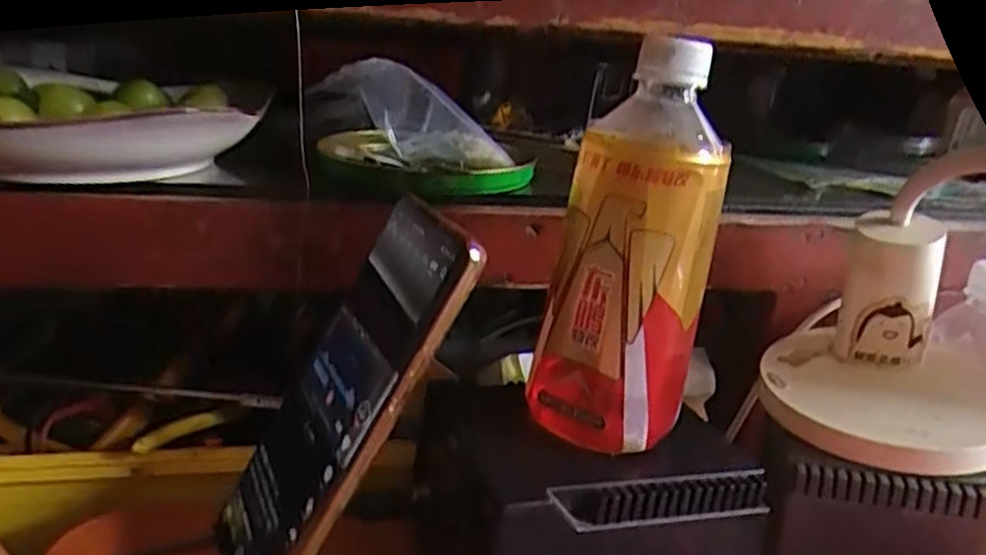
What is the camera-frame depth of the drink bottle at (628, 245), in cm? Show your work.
Edge pixels: (681, 36), (589, 450)
Physical span across the view ≈ 19.3 cm
Apparent span = √((681 − 589)² + (450 − 36)²) = 424 px
Focal length ≈ 760 px
Distance from the camera = focal length × physical span ÷ apparent span = 760 × 19.3 ÷ 424 = 34.6 cm
